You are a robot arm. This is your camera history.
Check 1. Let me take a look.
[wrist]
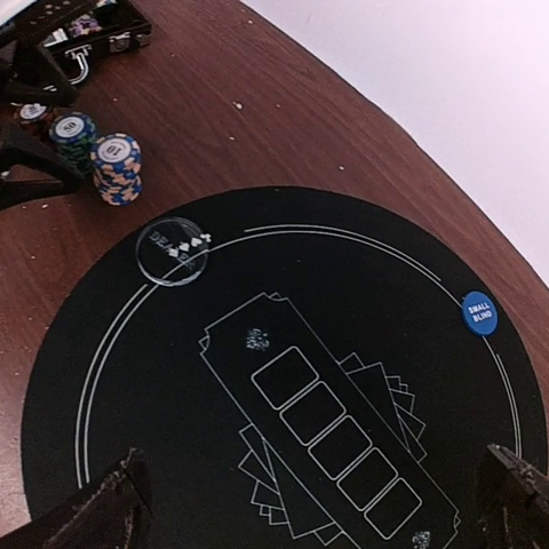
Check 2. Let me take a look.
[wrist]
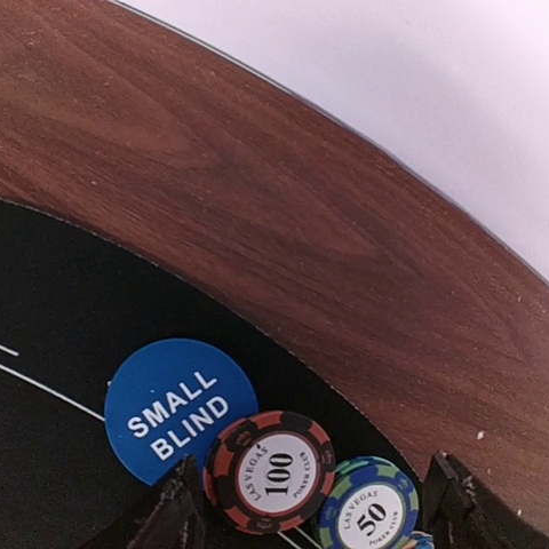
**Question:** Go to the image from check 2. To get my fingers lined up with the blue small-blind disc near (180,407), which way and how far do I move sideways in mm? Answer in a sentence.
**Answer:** To line the gripper up with the blue small-blind disc near (180,407), it needs to move 41 millimeters to the left.

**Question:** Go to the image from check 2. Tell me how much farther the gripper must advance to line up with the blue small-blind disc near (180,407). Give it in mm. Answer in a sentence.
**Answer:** For the fingertips to be even with the blue small-blind disc near (180,407), the arm must advance 20 millimeters.

